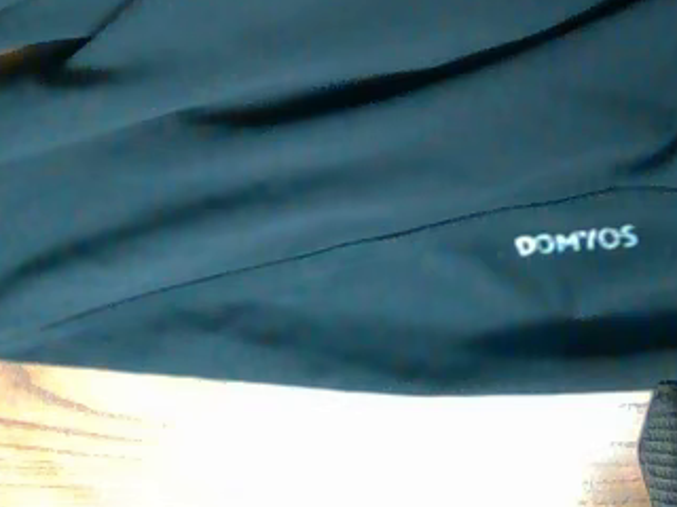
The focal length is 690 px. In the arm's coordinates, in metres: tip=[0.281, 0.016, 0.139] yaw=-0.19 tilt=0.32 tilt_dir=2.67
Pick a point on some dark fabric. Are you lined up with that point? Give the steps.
Dark fabric: pixel (491, 117)
Where the gripper would land: (446, 141)
Error right in the image ≈ 0.015 m
Error up in the image ≈ 0.009 m
Image right, in the arm's axes = (cos(yaw), sin(yaw)) = (cos(-0.19), sin(-0.19)) = (0.982, -0.189)
Image up, in the arm's axes = (-sin(yaw), cos(yaw)) = (0.189, 0.982)
Move = error right * image right + error up * image up = 0.015 * (0.982, -0.189) + 0.009 * (0.189, 0.982) = (0.016, 0.006) m
Goal = tip + move = (0.281, 0.016) + (0.016, 0.006) = (0.297, 0.022) m
Length of the move = sqrt(0.016^2 + 0.006^2) = 0.017 m
Lined up (within 0.02 m)? 0.017 < 0.02, so yes
